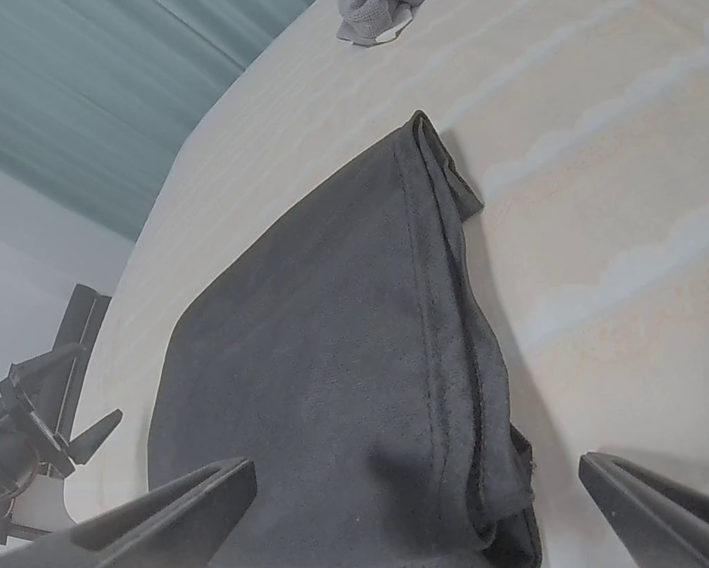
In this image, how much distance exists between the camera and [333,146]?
0.977 ft

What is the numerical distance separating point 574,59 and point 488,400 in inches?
7.17

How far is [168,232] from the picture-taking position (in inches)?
26.96

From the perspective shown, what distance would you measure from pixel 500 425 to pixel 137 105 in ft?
6.999

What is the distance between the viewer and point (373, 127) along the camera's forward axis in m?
0.266

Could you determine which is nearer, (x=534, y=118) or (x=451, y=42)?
(x=534, y=118)

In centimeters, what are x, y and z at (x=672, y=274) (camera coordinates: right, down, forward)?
(10.0, -0.3, 8.6)

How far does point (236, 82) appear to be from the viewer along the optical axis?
46.09 inches

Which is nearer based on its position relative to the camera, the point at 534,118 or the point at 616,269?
the point at 616,269

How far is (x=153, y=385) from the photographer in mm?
396

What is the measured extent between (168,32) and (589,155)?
184.9cm

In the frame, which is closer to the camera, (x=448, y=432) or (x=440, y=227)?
(x=448, y=432)

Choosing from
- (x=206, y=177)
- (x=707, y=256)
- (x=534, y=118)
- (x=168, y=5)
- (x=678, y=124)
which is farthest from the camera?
(x=168, y=5)

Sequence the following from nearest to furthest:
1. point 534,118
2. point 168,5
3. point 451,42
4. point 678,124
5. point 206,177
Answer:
point 678,124, point 534,118, point 451,42, point 206,177, point 168,5

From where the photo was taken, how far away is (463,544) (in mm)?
86

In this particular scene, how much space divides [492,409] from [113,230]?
114.82 inches

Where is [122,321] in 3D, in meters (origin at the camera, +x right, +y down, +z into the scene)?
(-0.502, 0.078, 0.709)

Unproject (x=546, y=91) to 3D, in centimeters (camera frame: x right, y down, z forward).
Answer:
(9.8, -10.2, 15.6)

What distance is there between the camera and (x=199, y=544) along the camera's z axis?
0.068m

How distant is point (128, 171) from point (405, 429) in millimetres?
2405

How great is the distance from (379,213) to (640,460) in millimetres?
146

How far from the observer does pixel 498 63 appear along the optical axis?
0.193 m

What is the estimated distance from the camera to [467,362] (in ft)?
0.367
